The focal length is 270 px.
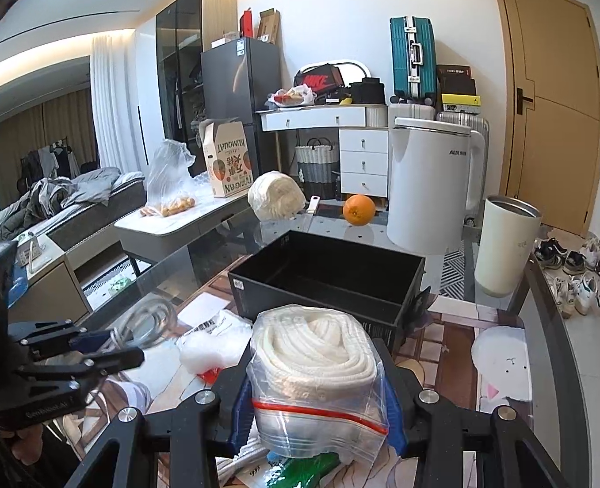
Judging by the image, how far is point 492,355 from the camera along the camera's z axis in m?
0.219

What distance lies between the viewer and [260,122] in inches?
80.45

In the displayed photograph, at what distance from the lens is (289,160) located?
2.278 metres

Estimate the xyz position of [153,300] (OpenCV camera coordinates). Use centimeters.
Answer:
(-12.2, 4.3, 19.8)

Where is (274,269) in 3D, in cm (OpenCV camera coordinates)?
(-3.2, 3.2, 33.9)

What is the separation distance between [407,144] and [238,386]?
1.350 feet

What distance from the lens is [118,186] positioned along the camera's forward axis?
153.4 centimetres

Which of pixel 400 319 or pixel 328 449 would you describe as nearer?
pixel 328 449

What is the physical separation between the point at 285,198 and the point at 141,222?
2.649ft

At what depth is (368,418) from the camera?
8.2 centimetres

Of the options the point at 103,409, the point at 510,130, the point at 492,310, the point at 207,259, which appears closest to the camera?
the point at 103,409

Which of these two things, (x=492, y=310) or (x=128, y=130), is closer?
(x=492, y=310)

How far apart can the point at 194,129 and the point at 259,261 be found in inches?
107.40

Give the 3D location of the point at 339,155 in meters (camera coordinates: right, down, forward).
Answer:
(0.287, -0.674, 1.966)

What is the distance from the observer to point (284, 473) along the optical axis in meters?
0.141

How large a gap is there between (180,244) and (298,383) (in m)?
0.958

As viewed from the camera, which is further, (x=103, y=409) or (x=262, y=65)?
(x=262, y=65)

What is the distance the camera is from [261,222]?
60.9cm

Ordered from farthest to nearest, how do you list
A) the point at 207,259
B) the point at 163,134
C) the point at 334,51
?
the point at 163,134, the point at 334,51, the point at 207,259

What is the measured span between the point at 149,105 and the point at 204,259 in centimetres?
313.3

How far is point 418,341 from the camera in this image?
258 mm

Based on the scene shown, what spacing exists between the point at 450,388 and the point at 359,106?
1.777 m

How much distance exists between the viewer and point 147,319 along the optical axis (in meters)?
0.193
